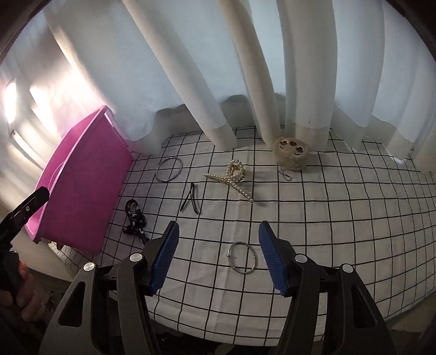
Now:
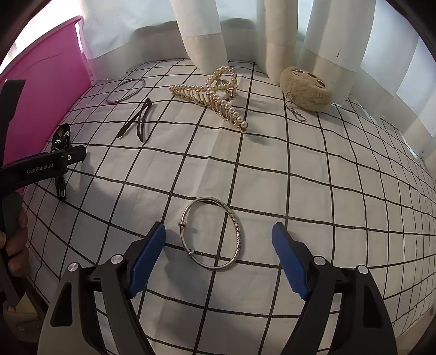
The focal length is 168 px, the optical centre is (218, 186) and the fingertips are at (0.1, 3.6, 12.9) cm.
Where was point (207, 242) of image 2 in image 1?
[241, 262]
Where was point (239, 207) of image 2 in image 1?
[254, 243]
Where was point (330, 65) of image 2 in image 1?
[305, 129]
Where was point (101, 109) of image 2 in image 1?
[156, 186]
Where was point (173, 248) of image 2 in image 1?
[225, 266]
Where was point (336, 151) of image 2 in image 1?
[312, 197]
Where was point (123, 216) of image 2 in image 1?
[198, 256]
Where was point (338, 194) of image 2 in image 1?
[310, 228]
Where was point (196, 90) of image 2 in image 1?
[221, 179]
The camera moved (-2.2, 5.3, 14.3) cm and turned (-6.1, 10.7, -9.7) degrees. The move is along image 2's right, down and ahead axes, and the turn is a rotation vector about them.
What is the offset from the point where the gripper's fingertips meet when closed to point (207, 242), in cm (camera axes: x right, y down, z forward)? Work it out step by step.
Match in image 1: (241, 262)
Lens distortion: small
With the camera's turn undone = (241, 262) rotated by (6.1, -10.7, 9.7) degrees = (198, 241)
Disparity in x = 198 − 207 = -9 px, too small to triangulate
Depth ≈ 11.7 cm
Right of the camera ≈ -0.8 cm
Down from the camera ≈ 4.1 cm
From the fingertips = (right, down, depth) − fingertips = (-0.8, 4.1, 11.7) − (0.1, 3.6, 12.9) = (-0.9, 0.5, -1.2) cm
Between the fingers? yes
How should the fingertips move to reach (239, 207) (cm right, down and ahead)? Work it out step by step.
Match in image 1: (254, 243)
Lens distortion: too large to triangulate
Depth ≈ 12.8 cm
Right of the camera = (x − centre x) × depth ÷ focal length = (239 − 218) × 12.8 ÷ 168 = 1.6 cm
Down from the camera = (y − centre y) × depth ÷ focal length = (207 − 186) × 12.8 ÷ 168 = 1.6 cm
From the fingertips = (right, down, depth) − fingertips = (1.6, 1.6, 12.8) − (0.1, 3.6, 12.9) = (1.5, -2.0, -0.1) cm
Between the fingers? no
